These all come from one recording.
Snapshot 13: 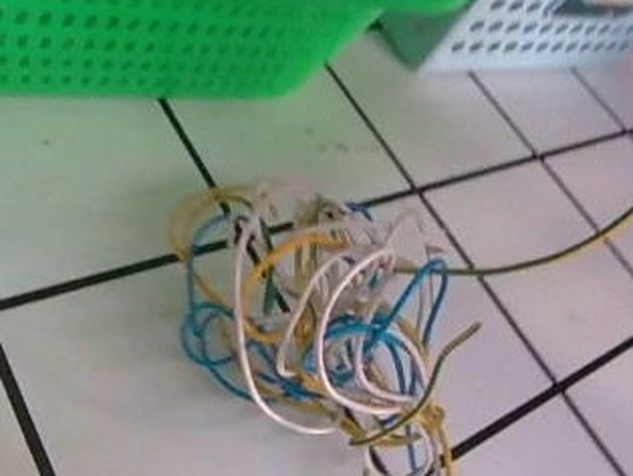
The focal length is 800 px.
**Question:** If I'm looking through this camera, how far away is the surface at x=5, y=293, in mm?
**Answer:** About 236 millimetres from the camera.

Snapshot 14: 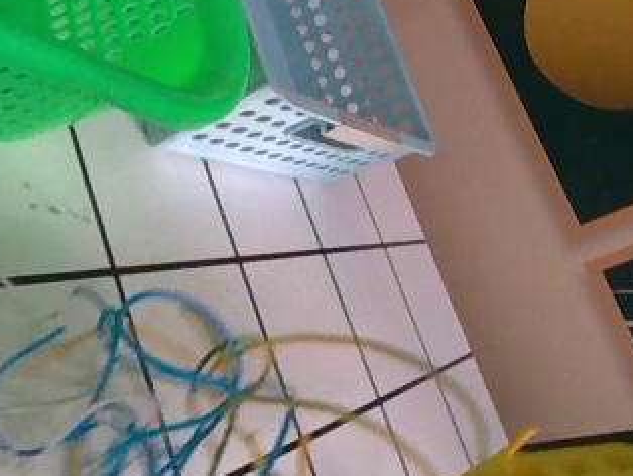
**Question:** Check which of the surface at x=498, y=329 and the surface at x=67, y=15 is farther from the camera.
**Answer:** The surface at x=498, y=329, by depth.

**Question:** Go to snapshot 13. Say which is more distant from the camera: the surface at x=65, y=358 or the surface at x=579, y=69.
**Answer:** Looks like the surface at x=579, y=69.

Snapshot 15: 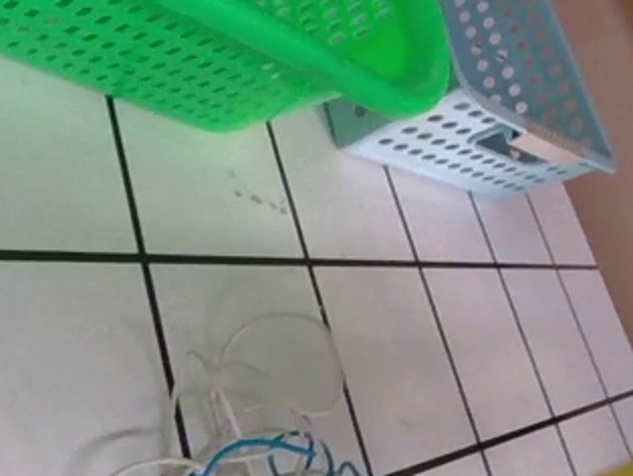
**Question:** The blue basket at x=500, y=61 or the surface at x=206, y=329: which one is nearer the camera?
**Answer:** The surface at x=206, y=329 is closer to the camera.

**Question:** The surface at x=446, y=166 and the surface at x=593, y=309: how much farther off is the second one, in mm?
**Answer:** The gap is 155 millimetres.

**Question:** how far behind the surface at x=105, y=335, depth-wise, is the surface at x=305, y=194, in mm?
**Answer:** 124 millimetres, approximately.

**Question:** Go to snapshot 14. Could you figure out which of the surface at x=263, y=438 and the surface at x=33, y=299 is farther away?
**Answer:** My answer is the surface at x=263, y=438.

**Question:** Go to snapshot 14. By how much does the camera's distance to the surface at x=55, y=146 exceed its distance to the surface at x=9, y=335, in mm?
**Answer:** by 59 millimetres

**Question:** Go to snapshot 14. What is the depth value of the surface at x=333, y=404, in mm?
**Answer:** Roughly 465 millimetres from the viewpoint.

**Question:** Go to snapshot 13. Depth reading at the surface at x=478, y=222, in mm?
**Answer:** It's roughly 369 millimetres from the lens.

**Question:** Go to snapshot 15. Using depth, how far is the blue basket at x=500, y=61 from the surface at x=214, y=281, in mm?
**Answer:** It comes to 352 millimetres.

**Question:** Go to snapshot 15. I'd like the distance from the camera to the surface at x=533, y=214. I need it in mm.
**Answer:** 620 millimetres, roughly.

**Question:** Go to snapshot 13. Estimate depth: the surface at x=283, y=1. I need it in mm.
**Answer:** Maybe 260 millimetres.

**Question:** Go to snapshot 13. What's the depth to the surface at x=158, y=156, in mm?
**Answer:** Approximately 297 millimetres.

